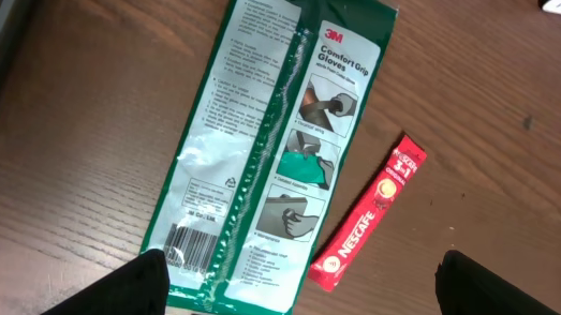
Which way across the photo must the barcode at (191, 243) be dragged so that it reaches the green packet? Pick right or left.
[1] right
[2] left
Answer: [1]
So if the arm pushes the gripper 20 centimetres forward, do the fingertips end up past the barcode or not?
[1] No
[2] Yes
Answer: [2]
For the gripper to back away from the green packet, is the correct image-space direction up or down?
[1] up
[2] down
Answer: [2]
